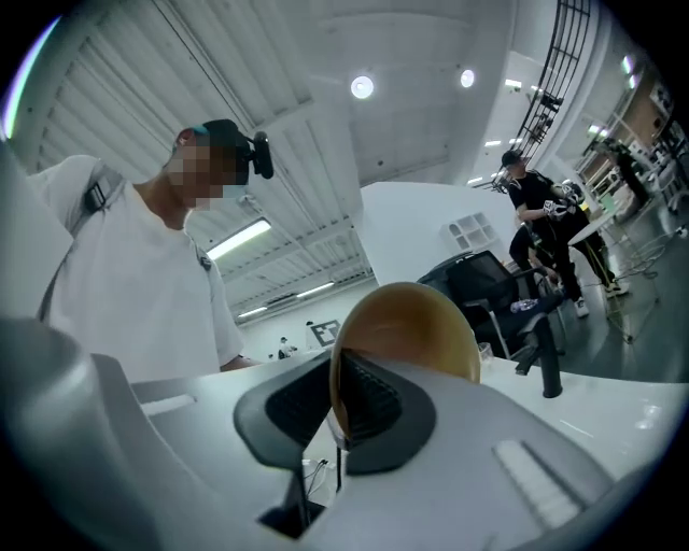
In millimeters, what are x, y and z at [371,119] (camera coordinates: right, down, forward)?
(918, -4300, 3629)

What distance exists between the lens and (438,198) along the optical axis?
3.01 metres

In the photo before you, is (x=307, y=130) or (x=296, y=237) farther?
(x=296, y=237)

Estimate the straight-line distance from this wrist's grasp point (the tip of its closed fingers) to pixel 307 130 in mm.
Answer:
2040

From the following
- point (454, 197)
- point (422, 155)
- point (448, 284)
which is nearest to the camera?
point (448, 284)

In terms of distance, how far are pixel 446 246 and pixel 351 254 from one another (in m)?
2.35

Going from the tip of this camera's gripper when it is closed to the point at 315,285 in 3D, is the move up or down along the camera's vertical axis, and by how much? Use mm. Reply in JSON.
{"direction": "down", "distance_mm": 433}

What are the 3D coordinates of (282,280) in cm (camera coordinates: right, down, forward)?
(-165.5, 29.4, 455.1)

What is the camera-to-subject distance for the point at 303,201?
2.31 metres

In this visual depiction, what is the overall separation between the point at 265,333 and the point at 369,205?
564.5 cm

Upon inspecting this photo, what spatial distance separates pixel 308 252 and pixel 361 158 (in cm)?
385.7

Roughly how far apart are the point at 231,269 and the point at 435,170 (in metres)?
8.38

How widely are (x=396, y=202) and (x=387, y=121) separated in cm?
310.0

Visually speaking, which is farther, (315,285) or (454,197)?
(315,285)

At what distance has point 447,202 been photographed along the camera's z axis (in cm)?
294.1

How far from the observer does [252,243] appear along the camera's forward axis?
9.079ft

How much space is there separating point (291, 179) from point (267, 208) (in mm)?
569

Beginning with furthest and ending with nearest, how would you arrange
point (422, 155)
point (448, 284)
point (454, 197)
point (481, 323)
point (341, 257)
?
point (422, 155) > point (341, 257) > point (454, 197) > point (448, 284) > point (481, 323)

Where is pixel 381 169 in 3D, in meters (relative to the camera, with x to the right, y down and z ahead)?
(1.571, -3.793, 5.461)

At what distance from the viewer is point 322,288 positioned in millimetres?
5341

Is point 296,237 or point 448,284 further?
point 296,237

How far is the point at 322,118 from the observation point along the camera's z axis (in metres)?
1.15

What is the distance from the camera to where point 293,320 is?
564.1 centimetres

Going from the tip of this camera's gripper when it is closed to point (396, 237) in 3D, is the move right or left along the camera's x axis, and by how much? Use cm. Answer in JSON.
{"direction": "right", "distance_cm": 105.5}

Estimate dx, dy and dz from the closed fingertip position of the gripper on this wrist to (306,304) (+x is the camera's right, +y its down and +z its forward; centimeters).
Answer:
(-121.0, 117.3, 564.7)

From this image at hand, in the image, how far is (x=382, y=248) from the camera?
2132 mm

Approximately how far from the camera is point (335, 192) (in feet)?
7.65
